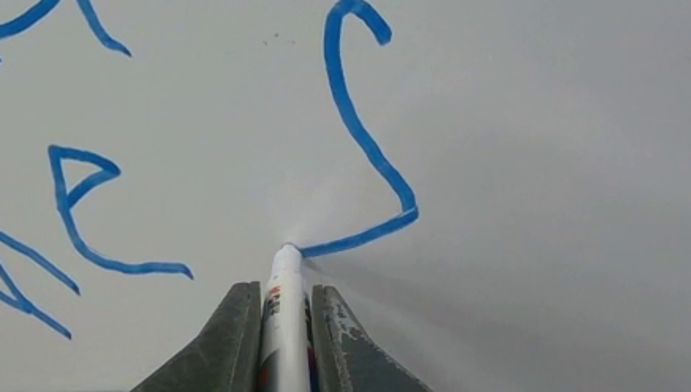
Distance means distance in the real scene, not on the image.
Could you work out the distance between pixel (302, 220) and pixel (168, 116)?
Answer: 4.4 centimeters
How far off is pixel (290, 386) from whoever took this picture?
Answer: 10.3 centimeters
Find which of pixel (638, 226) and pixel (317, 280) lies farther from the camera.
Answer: pixel (317, 280)
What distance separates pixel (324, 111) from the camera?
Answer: 16.5 centimeters
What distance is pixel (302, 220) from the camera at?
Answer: 18.0 centimeters
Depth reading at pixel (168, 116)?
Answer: 17.5 centimeters
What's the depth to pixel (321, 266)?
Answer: 18.4 centimeters
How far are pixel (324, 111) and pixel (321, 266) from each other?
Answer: 4.3 centimeters
